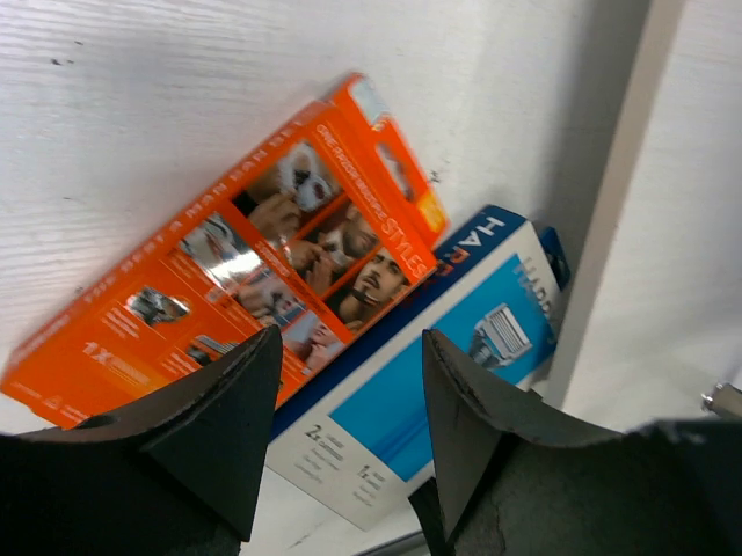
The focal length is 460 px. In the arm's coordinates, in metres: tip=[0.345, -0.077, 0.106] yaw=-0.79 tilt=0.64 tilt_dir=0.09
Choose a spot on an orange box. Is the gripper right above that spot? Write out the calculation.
Orange box: at (313, 236)
Spot straight below the gripper: (295, 267)
Gap right in the image ≈ 0.009 m
Gap up in the image ≈ 0.013 m
Image right, in the arm's axes = (cos(yaw), sin(yaw)) = (cos(-0.79), sin(-0.79)) = (0.704, -0.710)
Image up, in the arm's axes = (-sin(yaw), cos(yaw)) = (0.710, 0.704)
Move = gap right × image right + gap up × image up = 0.009 × (0.704, -0.710) + 0.013 × (0.710, 0.704) = (0.016, 0.003) m
Target = tip + move = (0.345, -0.077) + (0.016, 0.003) = (0.361, -0.074) m
Length of the move = √(0.016² + 0.003²) = 0.016 m
Lined up (within 0.02 m)? 0.016 < 0.02, so yes
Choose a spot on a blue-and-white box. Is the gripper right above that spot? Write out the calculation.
Blue-and-white box: at (351, 437)
Spot straight below the gripper: (295, 267)
Gap right in the image ≈ 0.023 m
Gap up in the image ≈ -0.103 m
Image right, in the arm's axes = (cos(yaw), sin(yaw)) = (cos(-0.79), sin(-0.79)) = (0.704, -0.710)
Image up, in the arm's axes = (-sin(yaw), cos(yaw)) = (0.710, 0.704)
Move = gap right × image right + gap up × image up = 0.023 × (0.704, -0.710) + (-0.103) × (0.710, 0.704) = (-0.057, -0.089) m
Target = tip + move = (0.345, -0.077) + (-0.057, -0.089) = (0.288, -0.166) m
Length of the move = √((-0.057)² + (-0.089)²) = 0.106 m
Lined up (within 0.02 m)? 0.106 ≥ 0.02, so no
